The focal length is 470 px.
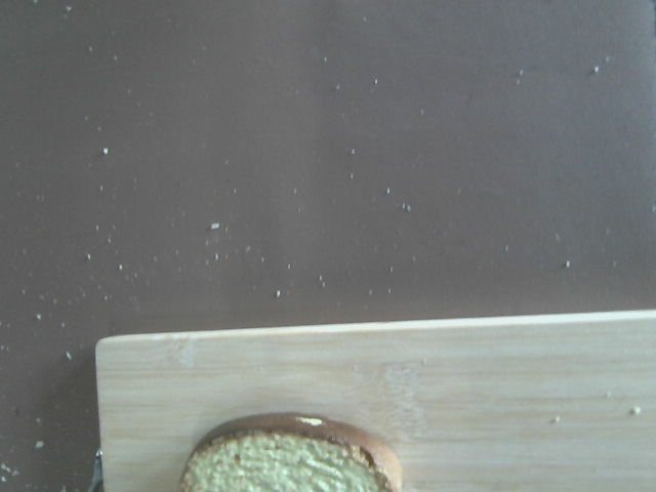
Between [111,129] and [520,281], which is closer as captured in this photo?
[520,281]

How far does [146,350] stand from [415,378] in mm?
139

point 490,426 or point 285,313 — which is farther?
point 285,313

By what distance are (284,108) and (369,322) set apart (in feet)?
0.404

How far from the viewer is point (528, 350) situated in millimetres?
213

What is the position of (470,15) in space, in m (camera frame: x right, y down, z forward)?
(0.072, -0.116, 0.239)

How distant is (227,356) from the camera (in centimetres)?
24.0

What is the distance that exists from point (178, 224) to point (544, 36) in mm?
214

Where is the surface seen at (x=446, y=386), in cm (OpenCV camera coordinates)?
(5.4, 6.6, 21.9)

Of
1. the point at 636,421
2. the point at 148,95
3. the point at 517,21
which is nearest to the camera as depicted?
the point at 636,421

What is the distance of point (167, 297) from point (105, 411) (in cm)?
6.7

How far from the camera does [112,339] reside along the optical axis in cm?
25.3

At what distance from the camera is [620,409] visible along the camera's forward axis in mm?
206

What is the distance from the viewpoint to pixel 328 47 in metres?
0.252

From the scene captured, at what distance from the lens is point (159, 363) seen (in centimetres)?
24.7

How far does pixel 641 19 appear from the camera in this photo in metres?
0.225

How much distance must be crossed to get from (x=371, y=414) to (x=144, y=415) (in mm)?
119

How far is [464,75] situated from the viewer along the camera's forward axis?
239mm

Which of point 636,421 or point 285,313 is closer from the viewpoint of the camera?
point 636,421

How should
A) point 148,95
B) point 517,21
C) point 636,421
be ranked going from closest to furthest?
point 636,421, point 517,21, point 148,95

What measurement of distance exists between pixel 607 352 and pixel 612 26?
0.506 feet

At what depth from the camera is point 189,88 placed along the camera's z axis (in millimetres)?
266

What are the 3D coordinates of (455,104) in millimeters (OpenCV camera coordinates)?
(64, -71, 240)
